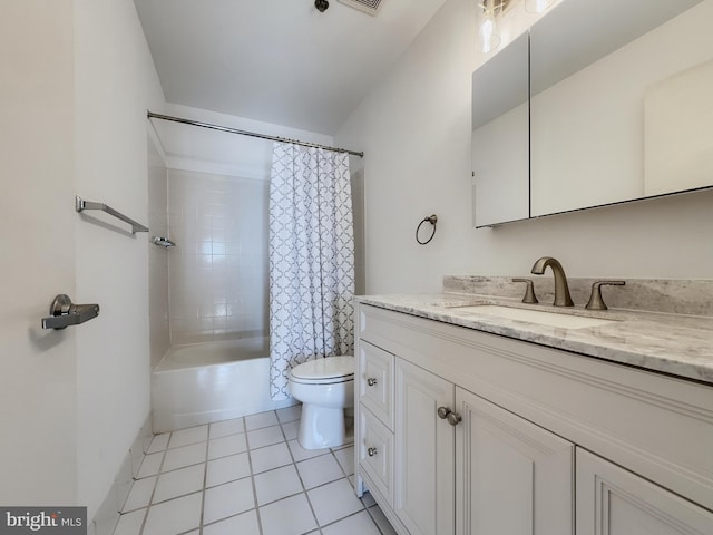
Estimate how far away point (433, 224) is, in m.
1.512
